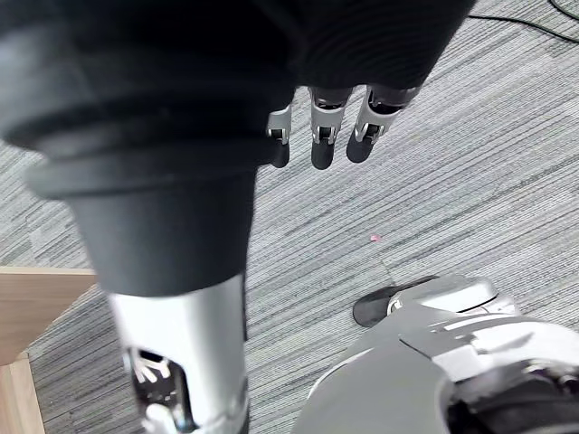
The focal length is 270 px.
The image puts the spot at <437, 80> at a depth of 59.8cm.
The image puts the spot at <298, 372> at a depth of 62.4cm.
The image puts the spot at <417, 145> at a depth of 59.5cm.
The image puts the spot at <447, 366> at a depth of 12.4cm.
